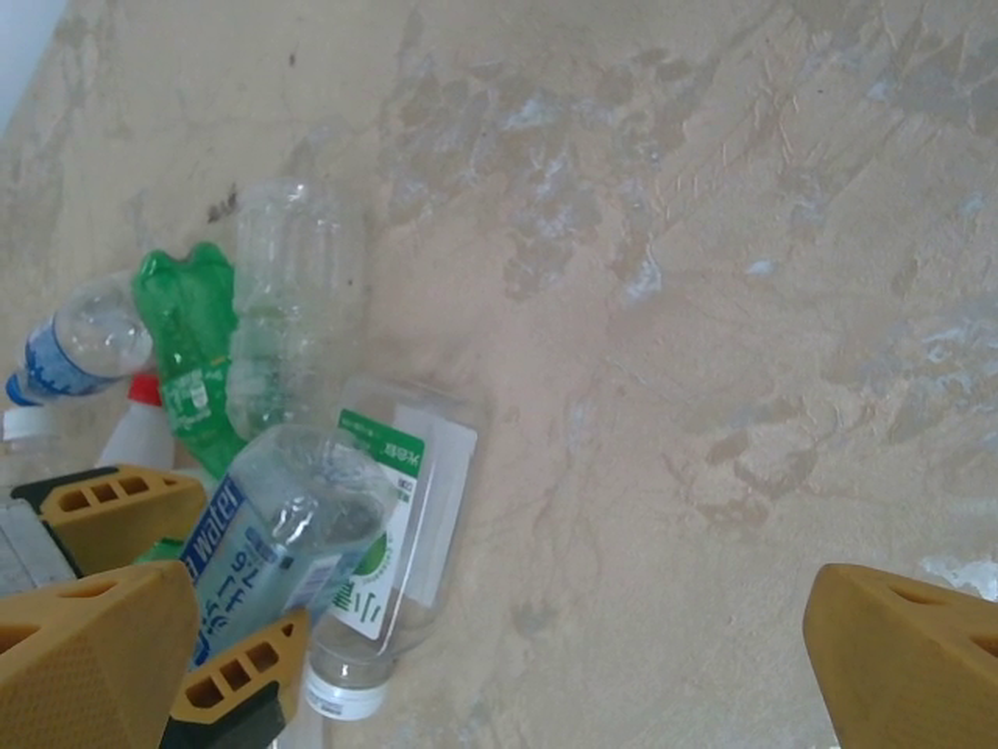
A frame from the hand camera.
Where would you grab the crushed green bottle located at (189,336), its right or left side, to pull it in toward the middle of the image?
Right

Want the crushed green bottle located at (189,336) closer to the image centre? Push it from which side, left or right?
Left

